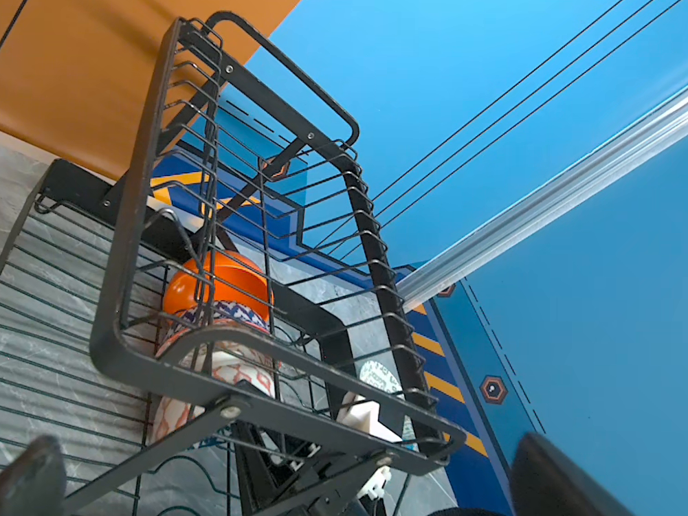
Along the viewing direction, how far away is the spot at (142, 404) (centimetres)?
Approximately 41.7 cm.

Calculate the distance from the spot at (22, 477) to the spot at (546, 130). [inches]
Approximately 31.3 in.

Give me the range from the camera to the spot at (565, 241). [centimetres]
Approximately 85.0 cm.

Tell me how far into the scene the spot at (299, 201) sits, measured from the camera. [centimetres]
Approximately 69.8 cm.

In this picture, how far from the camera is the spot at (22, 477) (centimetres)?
Approximately 7.6 cm.

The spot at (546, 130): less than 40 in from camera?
Yep.

